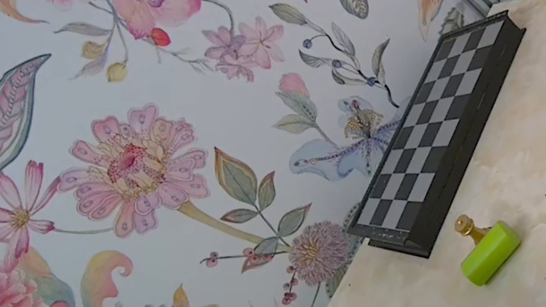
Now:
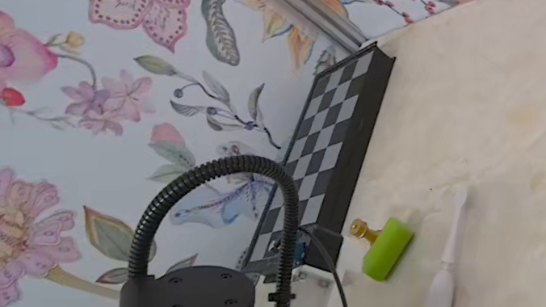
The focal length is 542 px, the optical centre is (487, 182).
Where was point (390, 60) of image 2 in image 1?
[519, 31]
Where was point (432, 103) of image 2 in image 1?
out of view
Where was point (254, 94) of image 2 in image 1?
[379, 49]
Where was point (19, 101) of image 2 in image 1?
[165, 41]
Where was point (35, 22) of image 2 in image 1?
out of view
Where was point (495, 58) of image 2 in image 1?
out of view
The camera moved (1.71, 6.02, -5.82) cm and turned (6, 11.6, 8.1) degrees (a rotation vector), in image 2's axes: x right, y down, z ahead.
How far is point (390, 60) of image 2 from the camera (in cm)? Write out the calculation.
Same point in image 1: (519, 31)
Lens distortion: small, but non-square pixels can throw off triangulation
Depth ≈ 78.5 cm
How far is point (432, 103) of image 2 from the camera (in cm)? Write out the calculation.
Same point in image 1: out of view, so can't triangulate
Depth ≈ 66.4 cm
